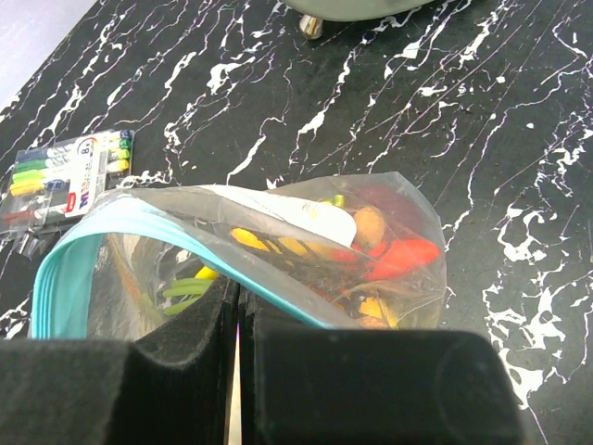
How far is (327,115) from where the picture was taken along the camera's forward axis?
1.190ft

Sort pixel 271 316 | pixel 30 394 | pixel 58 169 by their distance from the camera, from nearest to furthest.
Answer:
pixel 30 394
pixel 271 316
pixel 58 169

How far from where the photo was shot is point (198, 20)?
1.479 ft

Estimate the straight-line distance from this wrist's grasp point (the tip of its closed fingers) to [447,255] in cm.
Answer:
19.4

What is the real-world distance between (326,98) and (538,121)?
0.168 meters

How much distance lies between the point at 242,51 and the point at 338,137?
15.5 cm

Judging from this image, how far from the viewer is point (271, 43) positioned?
411 millimetres

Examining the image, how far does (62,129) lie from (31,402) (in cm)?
49.3

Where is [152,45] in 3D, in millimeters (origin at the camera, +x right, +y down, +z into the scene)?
(-168, -205, 454)

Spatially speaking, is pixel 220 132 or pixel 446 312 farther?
pixel 220 132

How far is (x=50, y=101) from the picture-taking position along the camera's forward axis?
0.460m

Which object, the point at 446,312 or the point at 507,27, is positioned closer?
the point at 446,312

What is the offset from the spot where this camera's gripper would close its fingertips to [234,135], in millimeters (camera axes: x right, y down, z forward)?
(-38, -100, 229)

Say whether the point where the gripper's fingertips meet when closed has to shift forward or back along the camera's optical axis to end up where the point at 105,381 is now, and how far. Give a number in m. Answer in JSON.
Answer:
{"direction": "back", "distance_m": 0.116}

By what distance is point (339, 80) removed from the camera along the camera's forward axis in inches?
14.75

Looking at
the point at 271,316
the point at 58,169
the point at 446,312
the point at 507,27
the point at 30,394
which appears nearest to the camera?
the point at 30,394

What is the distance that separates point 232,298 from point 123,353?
0.261 ft

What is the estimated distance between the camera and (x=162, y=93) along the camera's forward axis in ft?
1.381

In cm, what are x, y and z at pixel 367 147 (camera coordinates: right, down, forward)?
(5.8, -6.2, 34.2)

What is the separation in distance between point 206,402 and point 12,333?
1.258 ft

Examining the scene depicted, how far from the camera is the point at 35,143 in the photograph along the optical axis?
440 mm

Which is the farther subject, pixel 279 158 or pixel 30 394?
pixel 279 158

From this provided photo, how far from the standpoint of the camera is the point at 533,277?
27.7 centimetres

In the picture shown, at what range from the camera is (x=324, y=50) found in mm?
392

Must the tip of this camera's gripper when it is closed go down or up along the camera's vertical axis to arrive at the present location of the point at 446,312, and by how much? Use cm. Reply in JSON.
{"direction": "down", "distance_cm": 4.3}

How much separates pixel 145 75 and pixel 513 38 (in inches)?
14.18

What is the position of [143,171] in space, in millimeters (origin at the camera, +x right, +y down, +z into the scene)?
(-152, -51, 387)
